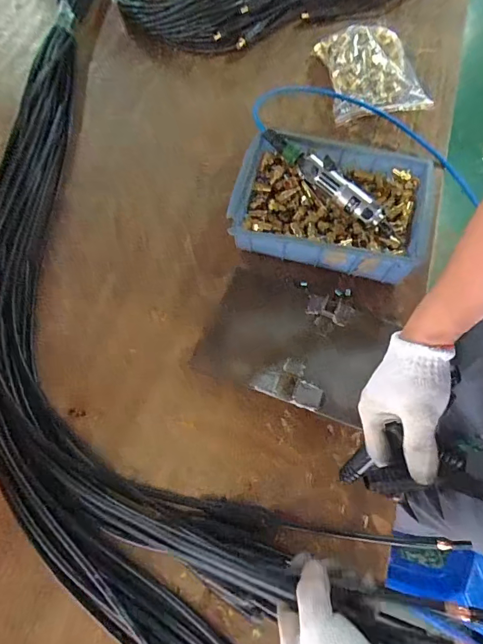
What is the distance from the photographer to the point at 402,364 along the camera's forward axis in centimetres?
39.7

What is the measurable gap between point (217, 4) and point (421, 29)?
1.520 ft

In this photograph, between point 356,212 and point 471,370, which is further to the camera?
point 356,212

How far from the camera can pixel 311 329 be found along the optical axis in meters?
0.611

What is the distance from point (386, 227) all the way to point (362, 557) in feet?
1.535

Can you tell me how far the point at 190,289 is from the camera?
2.184 ft

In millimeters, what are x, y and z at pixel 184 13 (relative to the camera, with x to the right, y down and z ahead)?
(-118, -639, 836)

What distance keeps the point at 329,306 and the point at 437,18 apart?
841 mm

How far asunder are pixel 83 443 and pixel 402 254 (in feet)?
1.787

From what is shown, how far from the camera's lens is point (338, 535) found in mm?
508

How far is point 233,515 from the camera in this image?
51.8 cm

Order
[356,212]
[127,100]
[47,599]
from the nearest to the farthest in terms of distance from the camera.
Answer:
[47,599]
[356,212]
[127,100]

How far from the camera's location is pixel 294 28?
0.910m

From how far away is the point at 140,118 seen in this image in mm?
772

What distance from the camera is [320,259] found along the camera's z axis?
0.640 metres

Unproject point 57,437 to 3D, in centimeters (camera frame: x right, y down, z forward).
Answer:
(-25.3, 15.8, 55.4)

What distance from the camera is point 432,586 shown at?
80.2cm

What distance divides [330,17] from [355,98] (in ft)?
0.969

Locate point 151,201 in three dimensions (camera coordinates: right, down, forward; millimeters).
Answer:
(-167, -224, 749)

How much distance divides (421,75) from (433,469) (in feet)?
2.801

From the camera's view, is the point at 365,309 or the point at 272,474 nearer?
the point at 272,474

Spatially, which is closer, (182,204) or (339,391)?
(339,391)

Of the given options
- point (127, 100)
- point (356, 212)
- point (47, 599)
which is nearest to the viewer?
point (47, 599)
